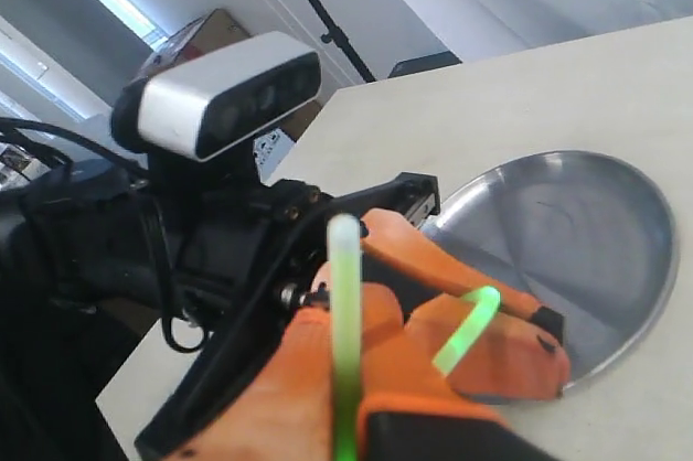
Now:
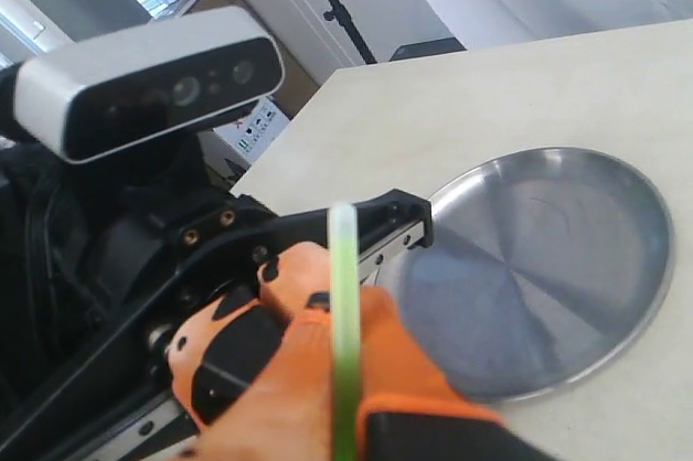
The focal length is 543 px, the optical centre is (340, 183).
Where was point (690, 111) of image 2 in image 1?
[683, 108]
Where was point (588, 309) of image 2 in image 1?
[599, 306]
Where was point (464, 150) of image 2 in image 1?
[466, 160]
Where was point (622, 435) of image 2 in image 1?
[640, 426]
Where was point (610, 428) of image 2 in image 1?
[628, 420]
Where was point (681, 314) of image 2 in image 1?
[689, 305]
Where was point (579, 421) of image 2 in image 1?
[598, 416]
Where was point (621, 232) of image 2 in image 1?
[625, 229]
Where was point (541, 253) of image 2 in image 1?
[549, 254]
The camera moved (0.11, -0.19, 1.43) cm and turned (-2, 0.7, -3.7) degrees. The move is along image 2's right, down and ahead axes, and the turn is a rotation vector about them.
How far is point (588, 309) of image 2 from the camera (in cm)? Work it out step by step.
Match in image 1: (599, 306)
Lens distortion: small
Corrected for the turn = (599, 306) rotated by (2, -0.7, 3.7) degrees = (581, 302)
Parallax in x = 581 − 588 = -7 px, too small to triangulate
Estimated depth ≈ 38.2 cm
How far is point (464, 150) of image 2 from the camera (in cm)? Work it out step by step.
Match in image 1: (466, 160)
Lens distortion: small
Corrected for the turn = (466, 160) rotated by (2, -0.7, 3.7) degrees = (461, 149)
Parallax in x = 461 − 464 = -3 px, too small to triangulate
Estimated depth ≈ 60.4 cm
